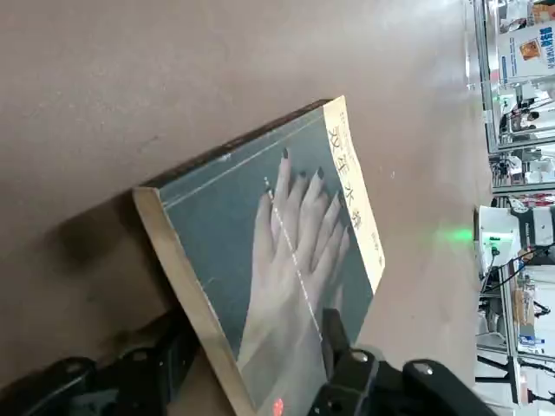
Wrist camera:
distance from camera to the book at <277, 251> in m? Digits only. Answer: 0.168
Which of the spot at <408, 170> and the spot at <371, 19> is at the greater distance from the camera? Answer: spot at <408, 170>
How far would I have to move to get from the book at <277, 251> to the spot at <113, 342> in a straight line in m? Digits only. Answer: 0.081
